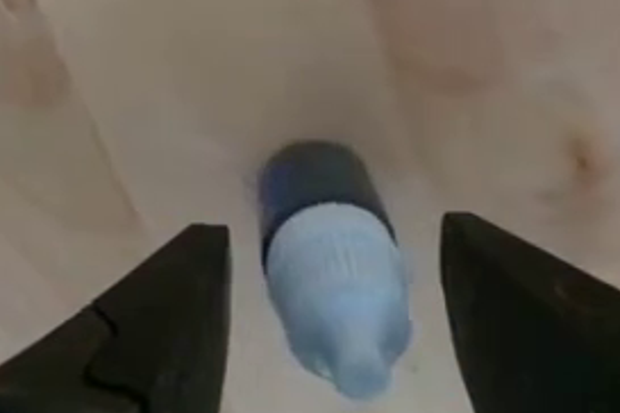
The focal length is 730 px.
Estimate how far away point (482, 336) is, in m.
0.089
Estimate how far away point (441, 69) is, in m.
0.118
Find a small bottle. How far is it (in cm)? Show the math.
Pixel: (332, 250)
Edge pixels: (270, 295), (397, 246)
Span in the image = sqrt((397 - 270)**2 + (295 - 246)**2) = 136 px
Actual span ~ 1.8 cm
Distance from the camera = focal length * actual span / span in the image = 730 * 1.8 / 136 = 9.7 cm
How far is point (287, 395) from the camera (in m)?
0.136
